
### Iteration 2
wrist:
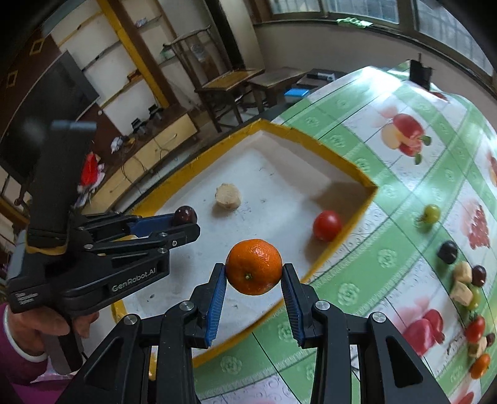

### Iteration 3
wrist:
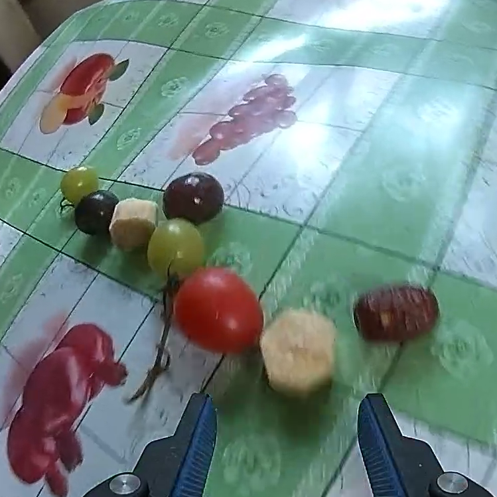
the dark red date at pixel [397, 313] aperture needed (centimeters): 2.1
